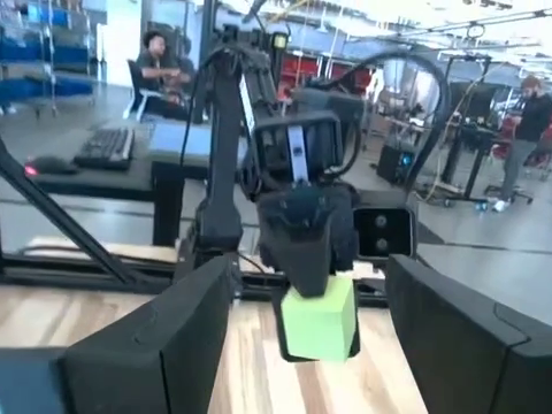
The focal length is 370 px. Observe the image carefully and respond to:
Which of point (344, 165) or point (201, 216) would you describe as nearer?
point (344, 165)

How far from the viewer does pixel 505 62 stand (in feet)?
15.805

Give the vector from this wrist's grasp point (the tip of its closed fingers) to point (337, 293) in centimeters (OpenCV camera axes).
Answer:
(2.0, 2.3, 7.4)

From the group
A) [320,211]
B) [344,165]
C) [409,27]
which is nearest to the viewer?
[320,211]

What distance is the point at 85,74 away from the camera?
15.402 ft

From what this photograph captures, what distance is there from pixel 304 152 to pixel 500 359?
192 mm

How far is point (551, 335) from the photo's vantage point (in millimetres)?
62

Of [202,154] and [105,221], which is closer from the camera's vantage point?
[202,154]

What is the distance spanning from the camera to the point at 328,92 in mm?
313

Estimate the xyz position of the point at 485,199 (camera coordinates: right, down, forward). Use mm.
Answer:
(2921, -104, 5169)

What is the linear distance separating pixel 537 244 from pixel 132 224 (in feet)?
14.130

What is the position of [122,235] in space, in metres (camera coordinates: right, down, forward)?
(-1.091, 0.201, 2.631)

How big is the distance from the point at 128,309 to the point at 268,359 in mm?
247

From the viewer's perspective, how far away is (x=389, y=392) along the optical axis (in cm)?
54.2

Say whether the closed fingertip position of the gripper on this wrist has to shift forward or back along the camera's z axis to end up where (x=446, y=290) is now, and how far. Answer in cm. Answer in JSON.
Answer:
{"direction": "back", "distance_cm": 2.8}

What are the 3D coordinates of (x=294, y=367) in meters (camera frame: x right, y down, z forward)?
(0.029, 0.242, 0.559)

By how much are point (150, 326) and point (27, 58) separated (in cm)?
589.2

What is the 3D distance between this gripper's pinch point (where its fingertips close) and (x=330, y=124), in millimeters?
152

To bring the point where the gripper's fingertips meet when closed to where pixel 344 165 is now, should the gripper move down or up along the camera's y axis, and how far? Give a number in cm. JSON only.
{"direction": "up", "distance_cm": 4.9}

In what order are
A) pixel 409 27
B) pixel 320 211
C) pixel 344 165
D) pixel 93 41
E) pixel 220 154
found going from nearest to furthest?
pixel 320 211
pixel 344 165
pixel 220 154
pixel 93 41
pixel 409 27

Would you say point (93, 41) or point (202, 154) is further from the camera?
point (93, 41)

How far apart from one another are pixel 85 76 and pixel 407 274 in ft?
17.955

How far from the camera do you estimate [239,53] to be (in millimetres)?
499

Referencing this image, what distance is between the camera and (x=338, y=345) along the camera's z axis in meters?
0.173

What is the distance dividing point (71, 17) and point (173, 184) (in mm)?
4730

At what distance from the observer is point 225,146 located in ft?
1.938

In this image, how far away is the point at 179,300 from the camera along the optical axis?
0.075 metres
